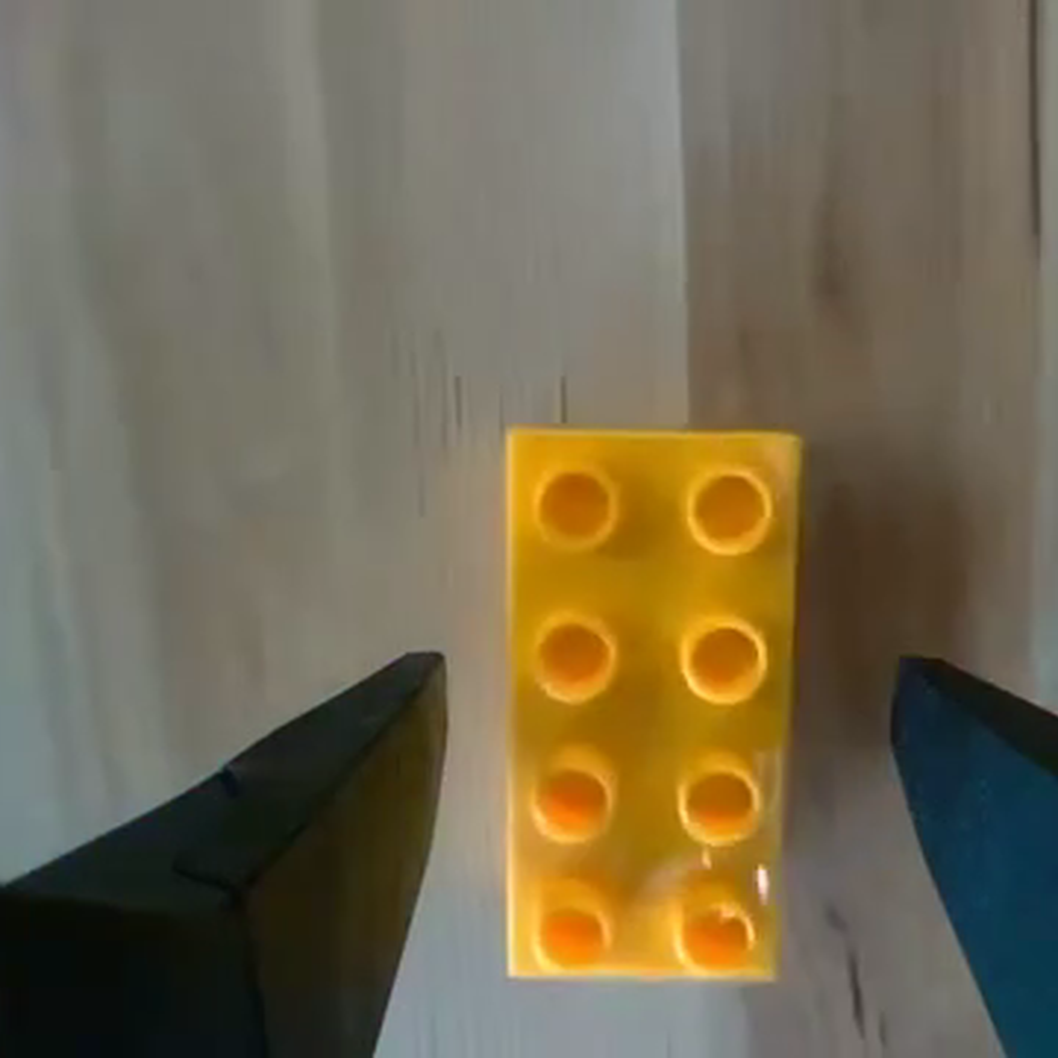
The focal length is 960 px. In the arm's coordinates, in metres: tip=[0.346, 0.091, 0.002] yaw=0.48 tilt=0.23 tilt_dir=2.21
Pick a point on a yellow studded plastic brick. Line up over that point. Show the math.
Yellow studded plastic brick: at (648, 512)
Where the gripper would land: (688, 702)
Gap right in the image ≈ -0.005 m
Gap up in the image ≈ 0.023 m
Image right, in the arm's axes = (cos(yaw), sin(yaw)) = (cos(0.48), sin(0.48)) = (0.887, 0.462)
Image up, in the arm's axes = (-sin(yaw), cos(yaw)) = (-0.462, 0.887)
Move = gap right × image right + gap up × image up = -0.005 × (0.887, 0.462) + 0.023 × (-0.462, 0.887) = (-0.015, 0.018) m
Goal = tip + move = (0.346, 0.091) + (-0.015, 0.018) = (0.331, 0.109) m
Distance to move = √((-0.015)² + 0.018²) = 0.023 m
Lined up already (within 0.02 m)? 0.023 ≥ 0.02, so no
